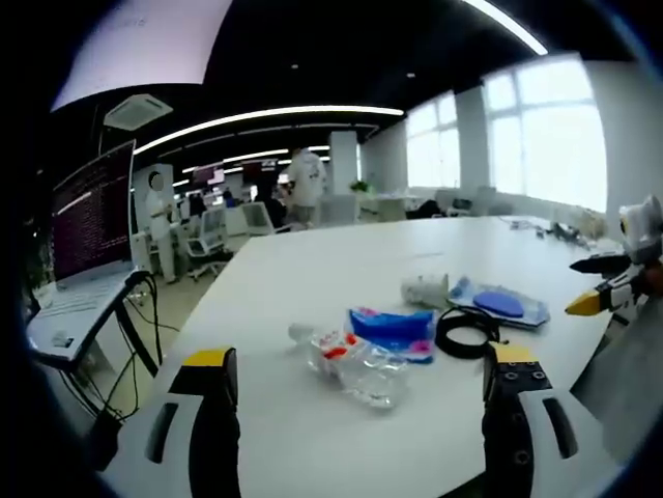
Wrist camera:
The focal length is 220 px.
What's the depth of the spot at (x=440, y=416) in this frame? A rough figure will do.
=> Its depth is about 18 cm.
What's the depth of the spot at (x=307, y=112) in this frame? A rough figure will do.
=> Its depth is about 422 cm.
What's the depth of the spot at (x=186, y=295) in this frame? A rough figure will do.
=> Its depth is about 210 cm.
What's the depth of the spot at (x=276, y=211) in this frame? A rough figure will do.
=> Its depth is about 238 cm.
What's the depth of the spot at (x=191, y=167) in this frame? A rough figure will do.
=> Its depth is about 428 cm.
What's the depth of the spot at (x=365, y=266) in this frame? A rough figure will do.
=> Its depth is about 63 cm.
